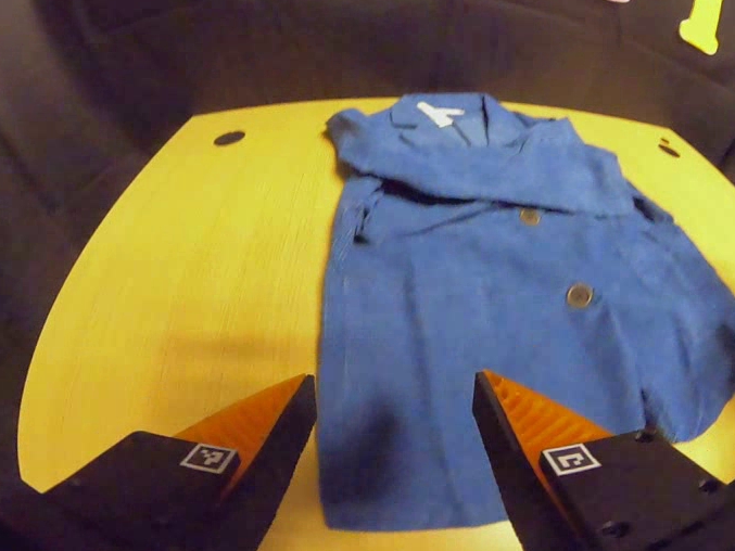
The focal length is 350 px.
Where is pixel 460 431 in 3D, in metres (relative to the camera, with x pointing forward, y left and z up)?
(0.194, -0.057, -0.113)

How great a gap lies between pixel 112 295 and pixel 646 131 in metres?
0.957

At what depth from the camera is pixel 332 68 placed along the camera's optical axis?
1.680ft

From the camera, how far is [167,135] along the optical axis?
0.615m

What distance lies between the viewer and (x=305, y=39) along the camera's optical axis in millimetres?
455

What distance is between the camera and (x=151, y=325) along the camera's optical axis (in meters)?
0.271

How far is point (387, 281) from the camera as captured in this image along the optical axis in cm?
27.7

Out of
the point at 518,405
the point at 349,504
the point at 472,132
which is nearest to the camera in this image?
the point at 518,405

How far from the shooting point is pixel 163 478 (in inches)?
2.39

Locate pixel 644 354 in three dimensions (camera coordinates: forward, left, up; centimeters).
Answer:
(19.9, -21.1, -7.3)

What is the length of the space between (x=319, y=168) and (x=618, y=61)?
617mm

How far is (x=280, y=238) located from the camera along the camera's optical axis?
13.12 inches

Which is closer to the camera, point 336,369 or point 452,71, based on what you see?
point 336,369

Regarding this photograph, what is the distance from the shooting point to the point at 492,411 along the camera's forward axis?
11.3 cm

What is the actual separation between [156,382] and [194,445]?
0.668 feet

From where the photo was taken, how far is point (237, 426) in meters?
0.100

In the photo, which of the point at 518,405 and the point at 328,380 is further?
the point at 328,380

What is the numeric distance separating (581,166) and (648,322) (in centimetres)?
23.9

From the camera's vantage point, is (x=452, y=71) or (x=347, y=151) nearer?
(x=347, y=151)

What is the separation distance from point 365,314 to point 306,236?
11.7 centimetres

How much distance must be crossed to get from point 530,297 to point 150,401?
1.048 ft

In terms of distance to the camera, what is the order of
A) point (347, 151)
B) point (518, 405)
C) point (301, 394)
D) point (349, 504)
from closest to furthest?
point (518, 405)
point (301, 394)
point (349, 504)
point (347, 151)

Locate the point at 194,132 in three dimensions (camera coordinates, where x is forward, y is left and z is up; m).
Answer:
(0.544, 0.330, 0.296)
